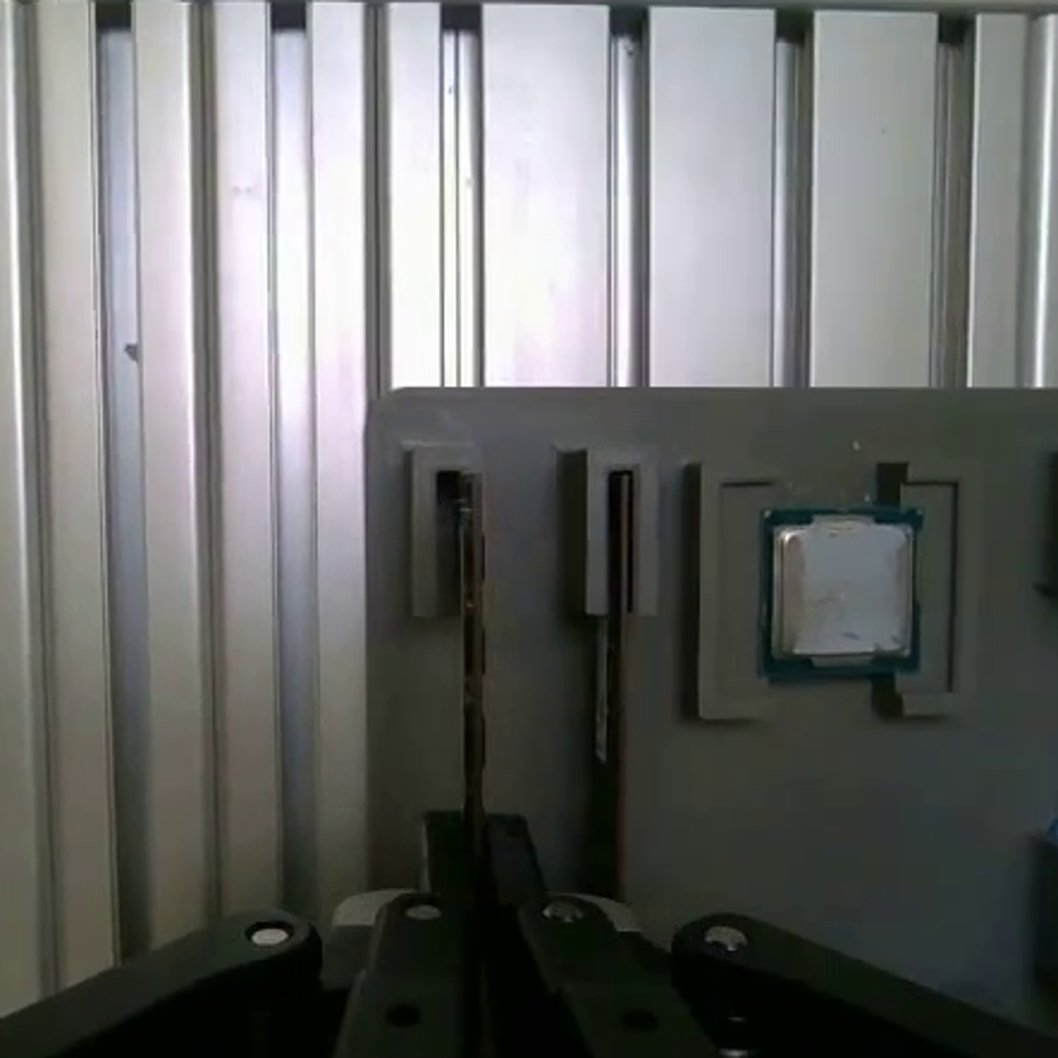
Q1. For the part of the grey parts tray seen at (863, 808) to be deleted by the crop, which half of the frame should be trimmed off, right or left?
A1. right

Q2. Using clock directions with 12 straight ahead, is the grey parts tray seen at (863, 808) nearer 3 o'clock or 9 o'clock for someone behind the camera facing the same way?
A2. 3 o'clock

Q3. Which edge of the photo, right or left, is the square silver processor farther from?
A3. left

